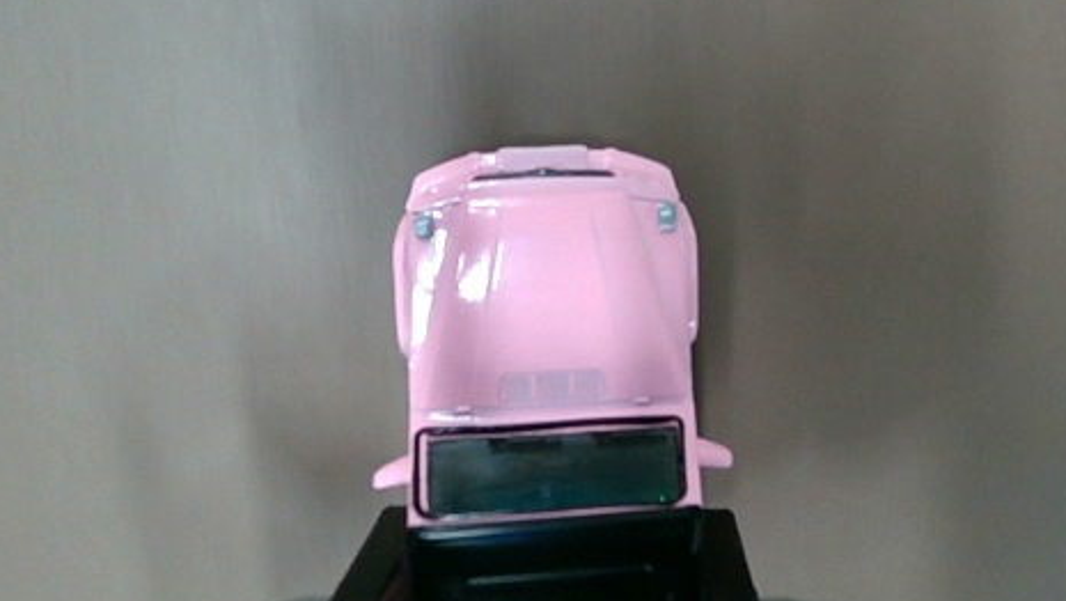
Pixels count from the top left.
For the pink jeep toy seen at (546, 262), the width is 2 inches.
